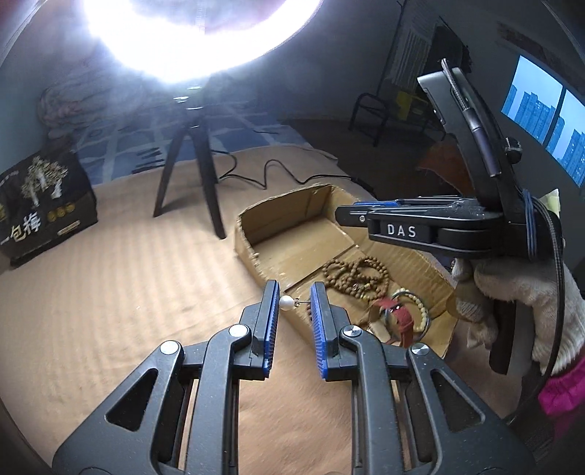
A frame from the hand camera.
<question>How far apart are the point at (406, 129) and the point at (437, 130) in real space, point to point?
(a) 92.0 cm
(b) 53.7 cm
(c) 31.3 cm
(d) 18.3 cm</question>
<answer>b</answer>
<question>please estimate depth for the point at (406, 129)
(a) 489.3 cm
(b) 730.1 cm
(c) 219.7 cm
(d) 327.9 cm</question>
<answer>c</answer>
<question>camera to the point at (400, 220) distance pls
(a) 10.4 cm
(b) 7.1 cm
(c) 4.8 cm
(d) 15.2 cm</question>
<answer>a</answer>
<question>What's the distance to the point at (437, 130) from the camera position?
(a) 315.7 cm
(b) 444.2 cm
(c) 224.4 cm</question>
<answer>c</answer>
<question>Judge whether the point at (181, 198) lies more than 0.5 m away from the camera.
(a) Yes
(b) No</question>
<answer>b</answer>
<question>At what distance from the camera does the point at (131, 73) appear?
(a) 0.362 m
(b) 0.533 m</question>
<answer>b</answer>
